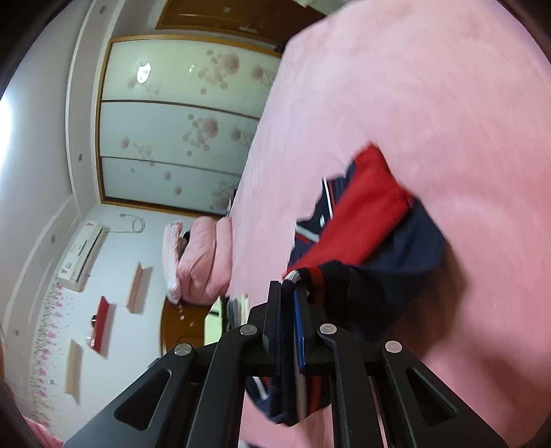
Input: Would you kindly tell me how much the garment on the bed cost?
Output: Sorry, I can't tell its price.
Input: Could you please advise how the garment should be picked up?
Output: Please pinch a fold of the fabric gently and lift it slowly so that it doesn't snag or stretch.
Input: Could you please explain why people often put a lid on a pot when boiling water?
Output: A lid keeps the heat in, so the water boils sooner and uses less energy.
Input: How far into the scene is the blanket @ <431, 85>, counting from the camera? Use inches.
Output: Looking through the camera, the blanket @ <431, 85> is about 7.8 inches away.
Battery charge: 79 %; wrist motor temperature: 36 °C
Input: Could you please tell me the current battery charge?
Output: It is 79 %, thank you.
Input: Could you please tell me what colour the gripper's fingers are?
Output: The gripper's fingers are black.
